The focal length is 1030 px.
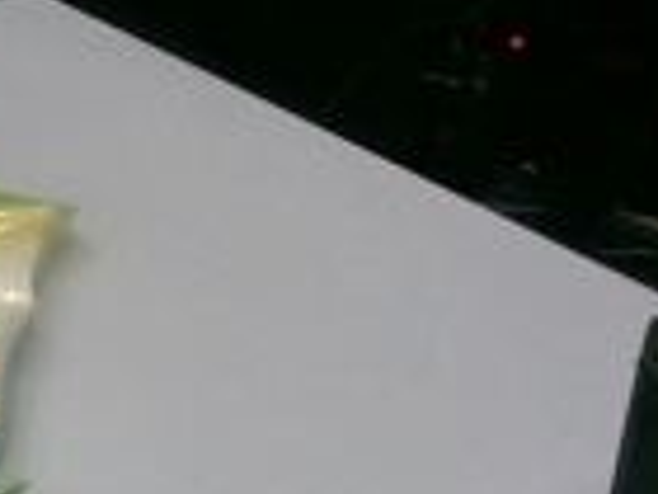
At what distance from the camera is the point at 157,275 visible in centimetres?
45.0

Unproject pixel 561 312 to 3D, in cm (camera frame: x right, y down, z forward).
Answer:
(10.6, 3.2, 51.7)

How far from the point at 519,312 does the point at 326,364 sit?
0.401ft

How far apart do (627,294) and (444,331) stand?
0.415 feet

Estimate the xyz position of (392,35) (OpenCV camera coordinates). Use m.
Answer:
(0.099, -0.367, 1.890)

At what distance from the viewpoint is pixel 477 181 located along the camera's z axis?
7.388 feet

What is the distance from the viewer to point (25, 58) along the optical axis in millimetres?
645

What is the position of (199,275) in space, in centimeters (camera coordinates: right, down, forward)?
(-5.9, 1.3, 46.0)

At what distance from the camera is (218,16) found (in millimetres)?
1818

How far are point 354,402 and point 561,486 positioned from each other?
3.11 inches

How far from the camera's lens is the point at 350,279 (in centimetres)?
49.2

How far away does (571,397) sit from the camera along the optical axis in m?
0.449

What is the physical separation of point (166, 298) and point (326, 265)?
94 millimetres

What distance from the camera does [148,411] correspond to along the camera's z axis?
0.364m

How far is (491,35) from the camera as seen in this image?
2219 millimetres

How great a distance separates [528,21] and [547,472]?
6.491ft

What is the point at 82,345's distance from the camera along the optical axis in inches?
15.25
